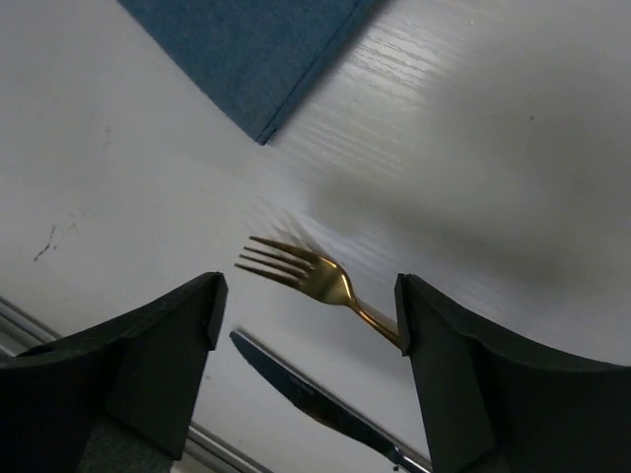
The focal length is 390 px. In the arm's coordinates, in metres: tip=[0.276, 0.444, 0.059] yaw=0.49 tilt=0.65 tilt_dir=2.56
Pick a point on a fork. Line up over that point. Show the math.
Fork: pixel (308, 271)
Where the gripper would land: (342, 248)
Gap right in the picture ≈ -0.017 m
Gap up in the picture ≈ -0.013 m
Picture right, in the arm's axes = (cos(yaw), sin(yaw)) = (cos(0.49), sin(0.49)) = (0.882, 0.471)
Picture up, in the arm's axes = (-sin(yaw), cos(yaw)) = (-0.471, 0.882)
Move = gap right × picture right + gap up × picture up = -0.017 × (0.882, 0.471) + (-0.013) × (-0.471, 0.882) = (-0.009, -0.019) m
Target = tip + move = (0.276, 0.444) + (-0.009, -0.019) = (0.267, 0.425) m
Distance to move = √((-0.009)² + (-0.019)²) = 0.021 m
Lined up before the move (within 0.02 m)? 0.021 ≥ 0.02, so no
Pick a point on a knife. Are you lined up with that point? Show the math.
Knife: pixel (292, 383)
Where the gripper would land: (342, 248)
Gap right in the picture ≈ -0.029 m
Gap up in the picture ≈ -0.086 m
Picture right, in the arm's axes = (cos(yaw), sin(yaw)) = (cos(0.49), sin(0.49)) = (0.882, 0.471)
Picture up, in the arm's axes = (-sin(yaw), cos(yaw)) = (-0.471, 0.882)
Move = gap right × picture right + gap up × picture up = -0.029 × (0.882, 0.471) + (-0.086) × (-0.471, 0.882) = (0.015, -0.090) m
Target = tip + move = (0.276, 0.444) + (0.015, -0.090) = (0.291, 0.354) m
Distance to move = √(0.015² + (-0.090)²) = 0.091 m
Lined up (within 0.02 m)? 0.091 ≥ 0.02, so no
